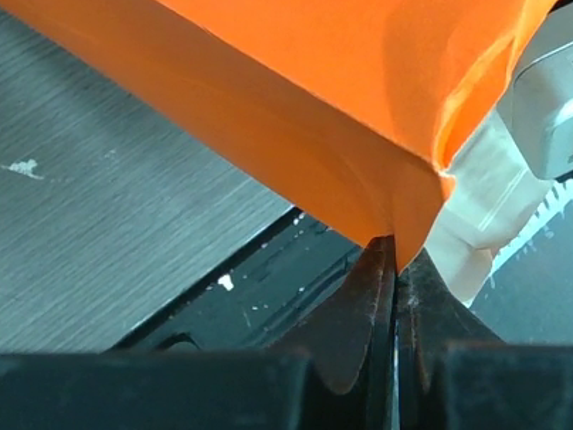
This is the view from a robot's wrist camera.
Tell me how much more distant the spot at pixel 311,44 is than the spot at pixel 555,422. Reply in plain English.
From the camera, the spot at pixel 311,44 is more distant than the spot at pixel 555,422 by 8 cm.

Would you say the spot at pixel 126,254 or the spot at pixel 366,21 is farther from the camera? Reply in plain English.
When the spot at pixel 126,254 and the spot at pixel 366,21 are compared by camera distance, the farther is the spot at pixel 126,254.

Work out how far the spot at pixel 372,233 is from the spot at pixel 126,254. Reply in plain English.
The direct distance between the spot at pixel 372,233 and the spot at pixel 126,254 works out to 22 cm.

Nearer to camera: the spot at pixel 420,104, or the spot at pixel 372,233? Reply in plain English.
For the spot at pixel 420,104 versus the spot at pixel 372,233, closer to the camera is the spot at pixel 420,104.

